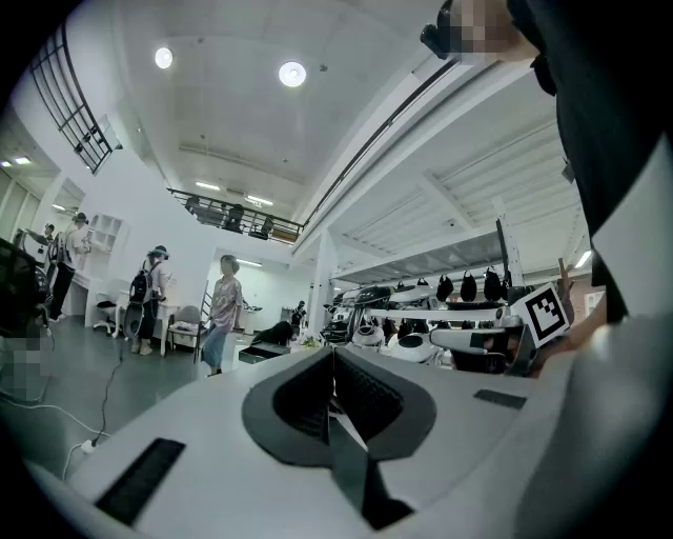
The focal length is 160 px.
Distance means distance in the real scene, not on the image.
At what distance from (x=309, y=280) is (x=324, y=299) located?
3.942 m

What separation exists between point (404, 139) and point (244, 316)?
5.497m

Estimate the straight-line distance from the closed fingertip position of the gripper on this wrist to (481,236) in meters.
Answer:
1.032

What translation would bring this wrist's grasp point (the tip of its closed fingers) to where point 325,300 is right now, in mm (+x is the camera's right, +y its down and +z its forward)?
(-122, 353, 1956)

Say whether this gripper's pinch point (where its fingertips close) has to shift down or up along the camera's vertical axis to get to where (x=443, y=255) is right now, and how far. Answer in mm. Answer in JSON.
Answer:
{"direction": "up", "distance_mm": 155}

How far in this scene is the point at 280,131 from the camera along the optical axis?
3.549m

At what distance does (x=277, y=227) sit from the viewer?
474.0 centimetres

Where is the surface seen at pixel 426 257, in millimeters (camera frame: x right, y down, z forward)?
(663, -90, 1044)

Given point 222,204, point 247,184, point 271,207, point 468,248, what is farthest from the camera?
point 271,207

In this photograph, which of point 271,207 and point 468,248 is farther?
point 271,207

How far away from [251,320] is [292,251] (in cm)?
259.1

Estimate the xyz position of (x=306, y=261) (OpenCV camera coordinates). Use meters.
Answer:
(-0.835, -0.250, 4.758)

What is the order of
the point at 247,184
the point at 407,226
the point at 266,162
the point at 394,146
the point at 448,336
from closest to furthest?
the point at 448,336, the point at 394,146, the point at 407,226, the point at 266,162, the point at 247,184

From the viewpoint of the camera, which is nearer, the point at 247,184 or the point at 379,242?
the point at 379,242

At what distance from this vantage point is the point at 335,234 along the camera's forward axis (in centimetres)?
239.6

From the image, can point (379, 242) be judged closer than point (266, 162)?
Yes

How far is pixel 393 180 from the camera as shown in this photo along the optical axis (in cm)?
138.2

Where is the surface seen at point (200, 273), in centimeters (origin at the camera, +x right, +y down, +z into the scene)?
(-227.0, 5.7, 223.1)

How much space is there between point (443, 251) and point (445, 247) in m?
0.053

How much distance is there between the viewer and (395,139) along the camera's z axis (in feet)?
3.812

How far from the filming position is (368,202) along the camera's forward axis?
1.758 meters

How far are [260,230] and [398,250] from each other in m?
3.938

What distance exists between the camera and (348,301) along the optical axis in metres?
1.583

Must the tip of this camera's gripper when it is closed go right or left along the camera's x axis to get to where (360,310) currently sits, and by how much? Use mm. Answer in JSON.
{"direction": "right", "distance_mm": 215}

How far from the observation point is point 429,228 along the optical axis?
2.408 meters

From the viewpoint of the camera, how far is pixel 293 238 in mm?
4922

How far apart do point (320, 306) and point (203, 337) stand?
3.121 m
